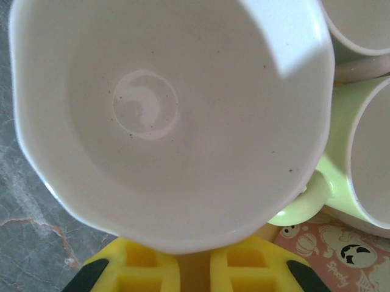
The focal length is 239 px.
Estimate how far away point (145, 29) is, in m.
0.094
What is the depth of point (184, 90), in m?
0.119
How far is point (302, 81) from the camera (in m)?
0.078
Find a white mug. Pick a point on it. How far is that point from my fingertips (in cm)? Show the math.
Where the fingertips would meet: pixel (198, 233), depth ≈ 9.3 cm
White mug: pixel (164, 109), depth ≈ 12.2 cm
Forward = object depth - fingertip depth = 12.2 - 9.3 = 2.9 cm
Right of the fingertips ≈ -1.7 cm
Down from the fingertips ≈ -5.3 cm
Total distance = √(forward² + right² + down²) = √(2.9² + (-1.7)² + (-5.3)²) = 6.3 cm
